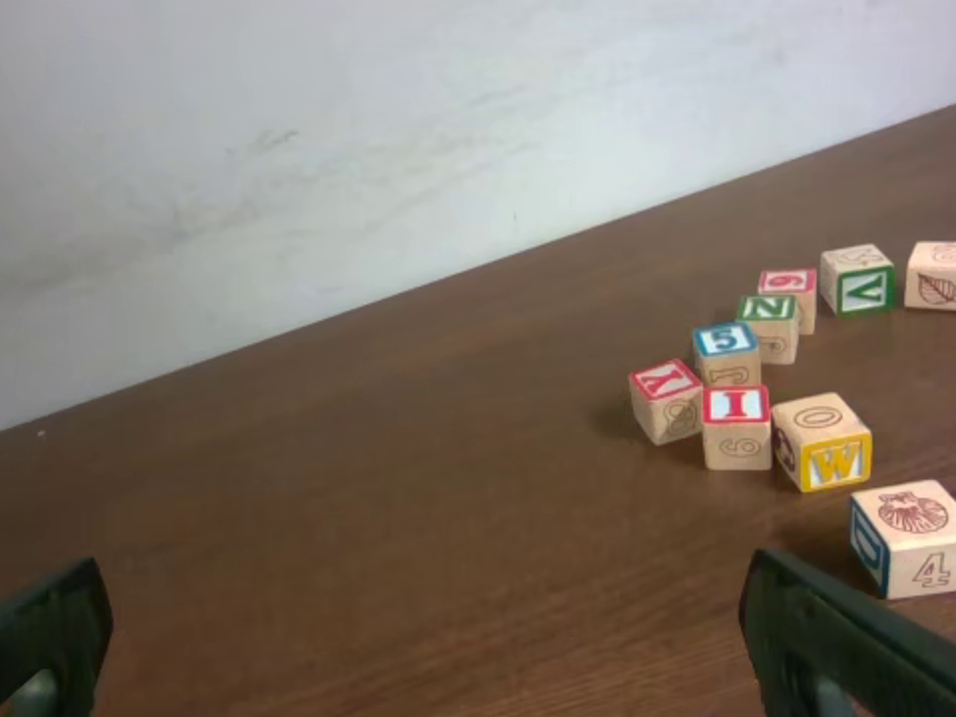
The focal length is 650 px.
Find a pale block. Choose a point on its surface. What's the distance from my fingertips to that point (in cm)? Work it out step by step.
Where the fingertips would meet: at (422, 589), depth ≈ 9.5 cm
Pale block: at (917, 538), depth ≈ 23.3 cm
Ahead = object depth - fingertip depth = 23.3 - 9.5 = 13.8 cm
Right of the fingertips ≈ 17.9 cm
Down from the fingertips ≈ 3.1 cm
Straight-line distance = √(ahead² + right² + down²) = √(13.8² + 17.9² + 3.1²) = 22.8 cm
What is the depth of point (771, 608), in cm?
8.7
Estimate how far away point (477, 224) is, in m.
0.621
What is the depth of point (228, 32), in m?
0.516
